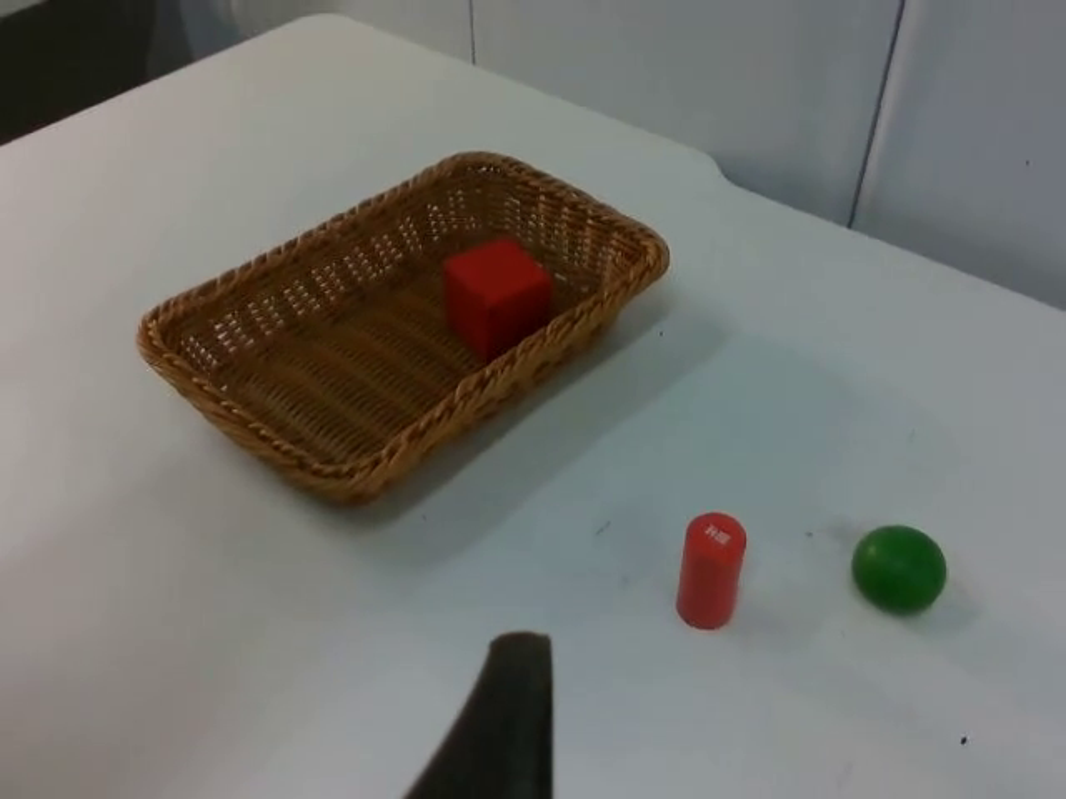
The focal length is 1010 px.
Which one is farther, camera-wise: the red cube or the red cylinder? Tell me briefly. The red cube is the more distant one.
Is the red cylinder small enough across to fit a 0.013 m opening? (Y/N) N
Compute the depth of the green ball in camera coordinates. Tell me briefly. Somewhere near 0.491 m.
